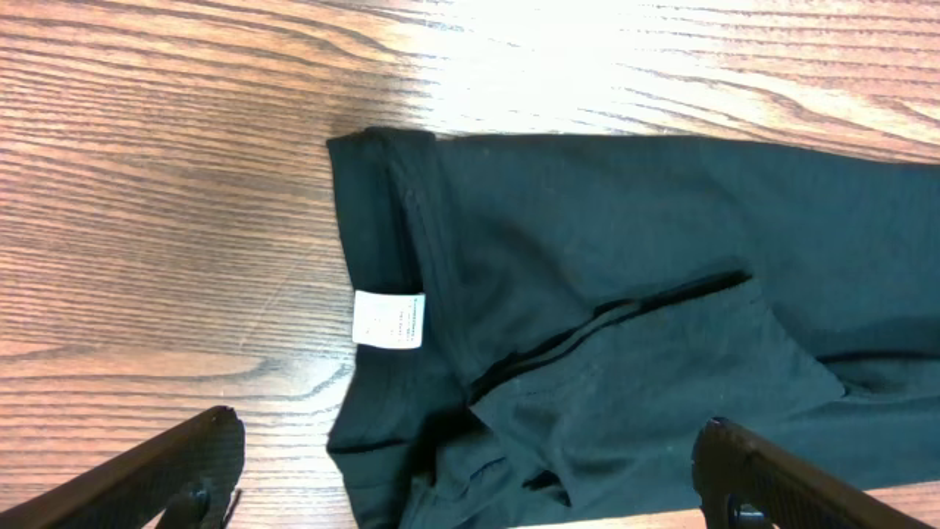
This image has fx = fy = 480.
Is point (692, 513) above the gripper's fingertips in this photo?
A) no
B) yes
A
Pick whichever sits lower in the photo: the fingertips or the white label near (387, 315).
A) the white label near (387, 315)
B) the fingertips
B
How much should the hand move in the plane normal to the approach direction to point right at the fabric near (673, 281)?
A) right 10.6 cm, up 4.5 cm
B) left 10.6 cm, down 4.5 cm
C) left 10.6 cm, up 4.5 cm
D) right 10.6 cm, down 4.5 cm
D
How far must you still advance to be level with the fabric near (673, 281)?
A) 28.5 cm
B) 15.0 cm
B
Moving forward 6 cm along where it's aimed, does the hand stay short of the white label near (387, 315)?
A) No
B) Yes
B
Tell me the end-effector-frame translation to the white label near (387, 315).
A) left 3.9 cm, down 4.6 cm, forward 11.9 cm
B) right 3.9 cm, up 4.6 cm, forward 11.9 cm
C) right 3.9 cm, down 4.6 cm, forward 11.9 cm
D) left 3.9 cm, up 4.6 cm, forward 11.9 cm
A
